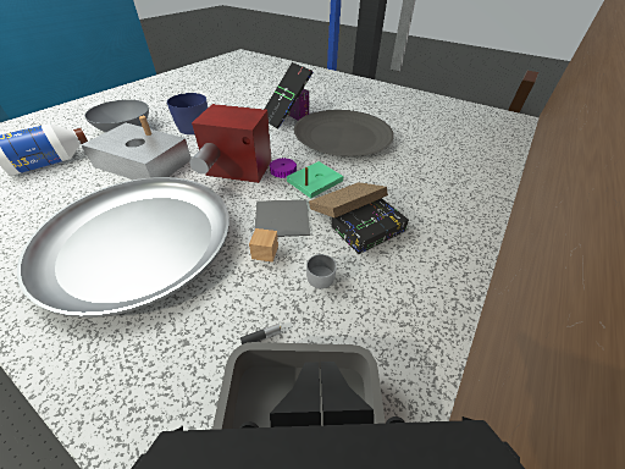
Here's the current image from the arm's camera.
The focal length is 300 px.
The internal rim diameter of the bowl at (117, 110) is 12.0 cm.
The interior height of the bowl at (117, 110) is 3.6 cm.
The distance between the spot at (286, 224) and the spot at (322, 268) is 10.2 cm.
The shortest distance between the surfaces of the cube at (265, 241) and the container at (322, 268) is 5.0 cm.
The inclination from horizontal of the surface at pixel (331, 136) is 0°.
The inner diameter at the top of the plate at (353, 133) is 21.0 cm.
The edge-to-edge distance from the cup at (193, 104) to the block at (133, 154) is 7.2 cm.
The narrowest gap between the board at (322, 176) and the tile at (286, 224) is 0.9 cm.
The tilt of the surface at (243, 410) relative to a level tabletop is 0°.
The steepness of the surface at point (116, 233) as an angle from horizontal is 0°.
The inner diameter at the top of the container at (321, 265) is 3.6 cm.
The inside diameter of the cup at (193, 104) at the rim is 7.9 cm.
